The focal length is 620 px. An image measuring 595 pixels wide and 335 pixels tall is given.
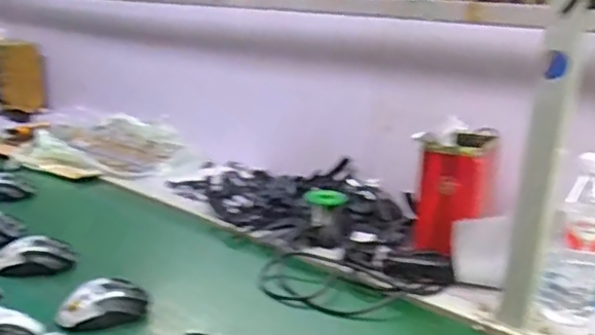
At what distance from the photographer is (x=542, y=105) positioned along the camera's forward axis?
729 mm

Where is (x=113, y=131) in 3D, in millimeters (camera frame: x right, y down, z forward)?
(-463, -92, 1552)

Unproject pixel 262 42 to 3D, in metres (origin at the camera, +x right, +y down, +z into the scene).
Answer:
(-0.090, -0.318, 1.597)

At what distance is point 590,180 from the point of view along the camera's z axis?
80.2 cm

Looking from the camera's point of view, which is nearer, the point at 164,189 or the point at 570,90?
the point at 570,90

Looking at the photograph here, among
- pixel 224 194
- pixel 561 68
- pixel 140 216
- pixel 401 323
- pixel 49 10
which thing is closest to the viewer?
pixel 561 68

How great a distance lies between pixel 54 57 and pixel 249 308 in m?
1.166

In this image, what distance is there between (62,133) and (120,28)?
36.3 centimetres

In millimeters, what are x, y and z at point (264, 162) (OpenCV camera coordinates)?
(-90, -12, 1693)

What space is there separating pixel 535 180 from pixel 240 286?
1.416 feet

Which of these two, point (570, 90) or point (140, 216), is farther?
point (140, 216)

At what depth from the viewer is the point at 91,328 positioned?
2.504ft

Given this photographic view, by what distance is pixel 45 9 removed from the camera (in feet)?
5.017

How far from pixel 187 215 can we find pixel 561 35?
0.709 m

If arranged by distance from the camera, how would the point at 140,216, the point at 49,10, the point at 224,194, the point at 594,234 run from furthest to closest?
the point at 49,10 → the point at 224,194 → the point at 140,216 → the point at 594,234

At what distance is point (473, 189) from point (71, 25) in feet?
3.835

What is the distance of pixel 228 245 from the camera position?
105.6cm

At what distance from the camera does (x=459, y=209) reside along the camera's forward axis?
3.054 ft

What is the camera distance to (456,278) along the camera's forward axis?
0.914 metres

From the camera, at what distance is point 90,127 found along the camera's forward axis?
5.097ft

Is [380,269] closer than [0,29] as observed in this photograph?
Yes

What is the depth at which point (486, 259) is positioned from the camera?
89.8 cm

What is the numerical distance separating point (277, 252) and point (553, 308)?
0.390 meters
